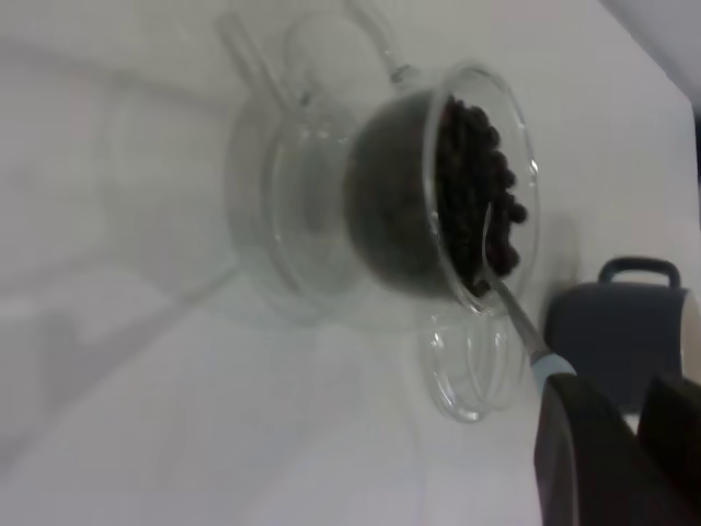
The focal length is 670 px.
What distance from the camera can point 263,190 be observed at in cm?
26.6

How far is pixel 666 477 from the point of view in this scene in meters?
0.10

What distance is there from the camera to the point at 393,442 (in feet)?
1.09

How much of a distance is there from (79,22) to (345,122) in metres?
0.13

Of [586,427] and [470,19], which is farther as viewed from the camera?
[470,19]

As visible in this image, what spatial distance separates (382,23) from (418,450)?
0.719 ft

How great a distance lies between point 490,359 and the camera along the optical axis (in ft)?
1.37

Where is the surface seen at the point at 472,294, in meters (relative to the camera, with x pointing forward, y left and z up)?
(0.233, -0.040, -0.008)

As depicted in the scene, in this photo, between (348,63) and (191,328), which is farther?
(348,63)

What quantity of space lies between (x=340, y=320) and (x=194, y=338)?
82 millimetres

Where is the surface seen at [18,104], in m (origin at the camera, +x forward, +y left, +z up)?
(0.192, 0.096, 0.047)

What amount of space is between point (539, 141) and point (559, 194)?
0.05 m

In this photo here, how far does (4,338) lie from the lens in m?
0.19

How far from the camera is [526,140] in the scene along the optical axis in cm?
47.0

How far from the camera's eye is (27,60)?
0.20 metres

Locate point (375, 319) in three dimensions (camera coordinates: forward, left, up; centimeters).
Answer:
(32.4, -0.8, -2.4)

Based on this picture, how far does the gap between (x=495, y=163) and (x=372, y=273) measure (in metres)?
0.06

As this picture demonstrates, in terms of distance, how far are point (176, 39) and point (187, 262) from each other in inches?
3.06

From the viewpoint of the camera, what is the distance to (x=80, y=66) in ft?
0.68

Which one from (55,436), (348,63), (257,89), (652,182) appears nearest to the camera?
(55,436)

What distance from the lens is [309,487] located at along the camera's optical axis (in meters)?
0.28

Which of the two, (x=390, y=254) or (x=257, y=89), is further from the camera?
(x=257, y=89)

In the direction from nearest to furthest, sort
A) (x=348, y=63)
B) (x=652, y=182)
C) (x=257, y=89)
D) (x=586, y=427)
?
(x=586, y=427) < (x=257, y=89) < (x=348, y=63) < (x=652, y=182)
